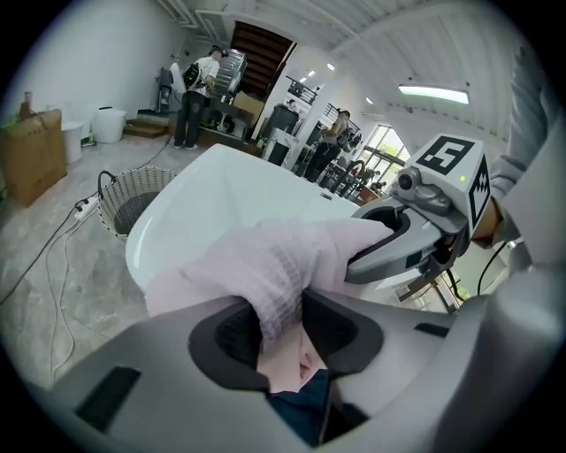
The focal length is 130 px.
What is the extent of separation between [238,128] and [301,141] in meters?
1.362

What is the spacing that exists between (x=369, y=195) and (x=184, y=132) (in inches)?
192.39

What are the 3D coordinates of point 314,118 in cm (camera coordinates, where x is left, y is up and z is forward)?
(-62.7, 222.1, 225.7)

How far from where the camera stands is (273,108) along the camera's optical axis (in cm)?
237.1

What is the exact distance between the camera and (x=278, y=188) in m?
0.779

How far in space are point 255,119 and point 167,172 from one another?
97.78 inches

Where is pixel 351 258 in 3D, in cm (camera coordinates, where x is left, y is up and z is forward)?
(-6.1, -2.9, 11.1)

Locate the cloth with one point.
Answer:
(275,262)

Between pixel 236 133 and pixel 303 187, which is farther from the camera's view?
pixel 236 133

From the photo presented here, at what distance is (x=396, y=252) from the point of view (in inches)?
3.48

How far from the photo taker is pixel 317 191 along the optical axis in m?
0.852

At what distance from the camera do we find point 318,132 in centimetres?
266.2

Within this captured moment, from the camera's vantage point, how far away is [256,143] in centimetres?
257.7

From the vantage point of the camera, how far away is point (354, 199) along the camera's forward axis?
4216 millimetres

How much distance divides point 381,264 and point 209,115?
131.15 inches

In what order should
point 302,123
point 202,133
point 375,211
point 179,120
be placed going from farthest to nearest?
1. point 302,123
2. point 202,133
3. point 179,120
4. point 375,211

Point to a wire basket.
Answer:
[132, 196]

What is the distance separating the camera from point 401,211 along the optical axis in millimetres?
121

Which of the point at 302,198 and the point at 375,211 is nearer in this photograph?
the point at 375,211
